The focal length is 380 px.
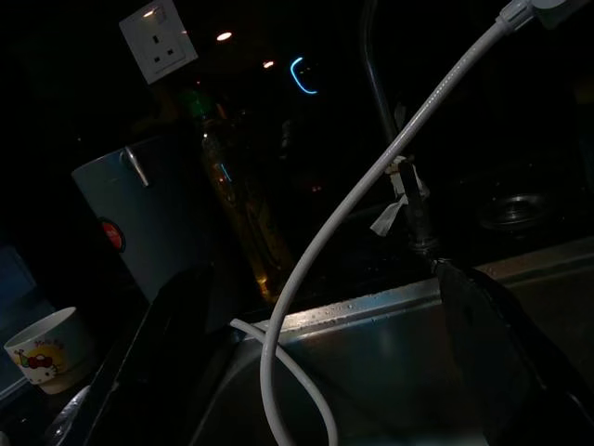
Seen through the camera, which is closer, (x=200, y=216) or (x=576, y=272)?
(x=576, y=272)

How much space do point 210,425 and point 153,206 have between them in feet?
0.78

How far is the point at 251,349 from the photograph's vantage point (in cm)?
45.4

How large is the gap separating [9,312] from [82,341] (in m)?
0.13

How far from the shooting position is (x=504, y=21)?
0.29 meters

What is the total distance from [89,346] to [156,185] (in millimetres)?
251

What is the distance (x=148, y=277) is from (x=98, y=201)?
104mm

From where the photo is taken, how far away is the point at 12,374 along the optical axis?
1.672 ft

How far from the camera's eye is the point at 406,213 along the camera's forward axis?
42.7 cm

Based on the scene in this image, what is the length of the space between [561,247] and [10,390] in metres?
0.69

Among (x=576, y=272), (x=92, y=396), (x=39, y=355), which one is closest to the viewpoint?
(x=92, y=396)

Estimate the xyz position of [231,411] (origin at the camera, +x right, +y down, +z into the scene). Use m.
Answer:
(-0.071, 0.212, 0.399)

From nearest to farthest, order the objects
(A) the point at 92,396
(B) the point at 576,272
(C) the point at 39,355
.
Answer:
(A) the point at 92,396 → (B) the point at 576,272 → (C) the point at 39,355

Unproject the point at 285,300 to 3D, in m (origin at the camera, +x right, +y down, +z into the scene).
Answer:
(-0.012, 0.078, 0.338)

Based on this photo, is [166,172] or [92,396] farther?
[166,172]

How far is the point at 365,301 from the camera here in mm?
434

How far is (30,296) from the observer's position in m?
0.55

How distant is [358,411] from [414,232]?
213mm

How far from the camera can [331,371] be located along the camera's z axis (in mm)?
428

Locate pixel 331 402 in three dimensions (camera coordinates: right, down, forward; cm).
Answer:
(3.8, 21.5, 42.4)

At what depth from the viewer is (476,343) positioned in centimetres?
8.5

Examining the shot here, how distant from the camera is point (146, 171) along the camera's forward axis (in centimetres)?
41.0
